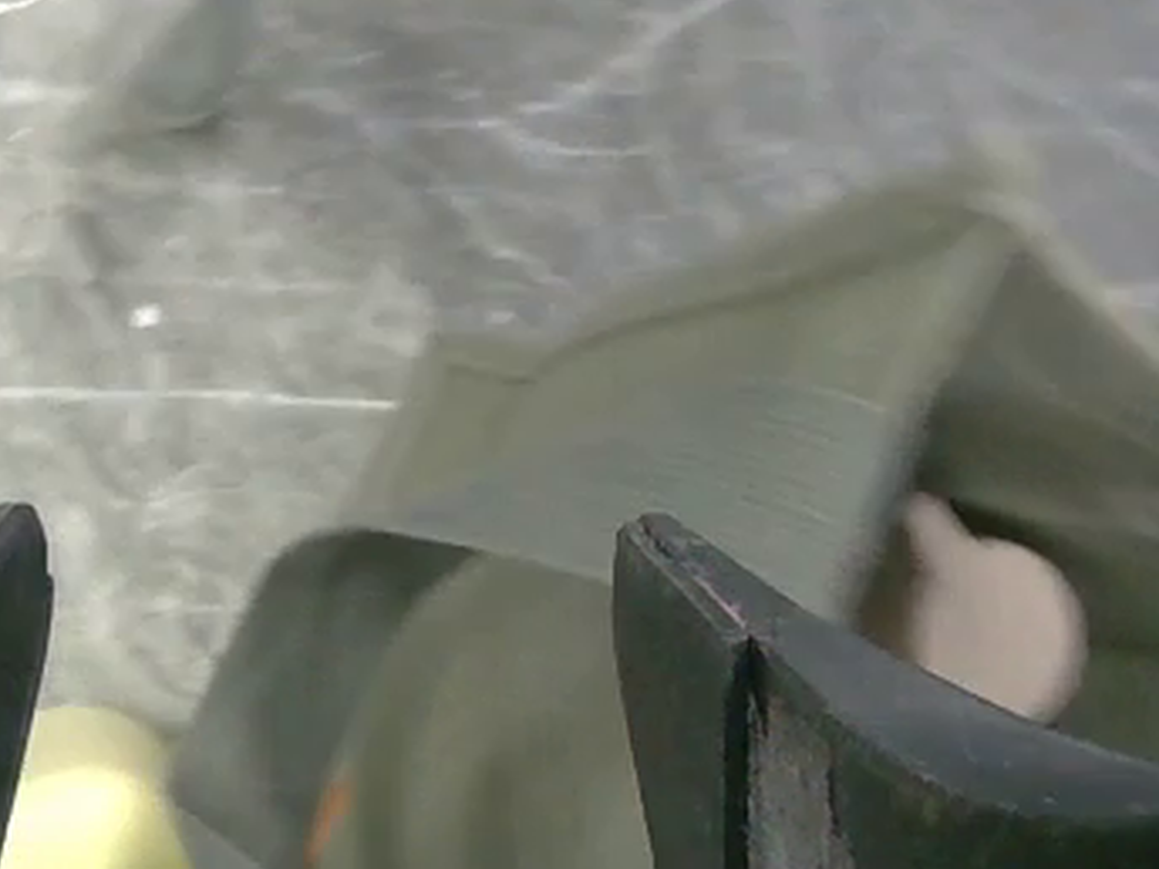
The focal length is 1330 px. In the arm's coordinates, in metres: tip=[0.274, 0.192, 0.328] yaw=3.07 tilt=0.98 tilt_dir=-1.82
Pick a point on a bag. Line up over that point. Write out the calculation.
Bag: pixel (763, 453)
Going straight down, the gripper lands at: (137, 485)
Gap right in the image ≈ 0.074 m
Gap up in the image ≈ 0.009 m
Image right, in the arm's axes = (cos(yaw), sin(yaw)) = (cos(3.07), sin(3.07)) = (-0.997, 0.072)
Image up, in the arm's axes = (-sin(yaw), cos(yaw)) = (-0.072, -0.997)
Move = gap right × image right + gap up × image up = 0.074 × (-0.997, 0.072) + 0.009 × (-0.072, -0.997) = (-0.074, -0.004) m
New position = tip + move = (0.274, 0.192) + (-0.074, -0.004) = (0.200, 0.188) m
Length of the move = √((-0.074)² + (-0.004)²) = 0.074 m
Lined up before the move (within 0.02 m)? 0.074 ≥ 0.02, so no
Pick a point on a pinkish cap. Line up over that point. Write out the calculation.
Pinkish cap: pixel (982, 604)
Going straight down, the gripper lands at: (137, 485)
Gap right in the image ≈ 0.197 m
Gap up in the image ≈ -0.026 m
Image right, in the arm's axes = (cos(yaw), sin(yaw)) = (cos(3.07), sin(3.07)) = (-0.997, 0.072)
Image up, in the arm's axes = (-sin(yaw), cos(yaw)) = (-0.072, -0.997)
Move = gap right × image right + gap up × image up = 0.197 × (-0.997, 0.072) + (-0.026) × (-0.072, -0.997) = (-0.195, 0.040) m
New position = tip + move = (0.274, 0.192) + (-0.195, 0.040) = (0.079, 0.232) m
Length of the move = √((-0.195)² + 0.040²) = 0.199 m
Lined up before the move (within 0.02 m)? 0.199 ≥ 0.02, so no
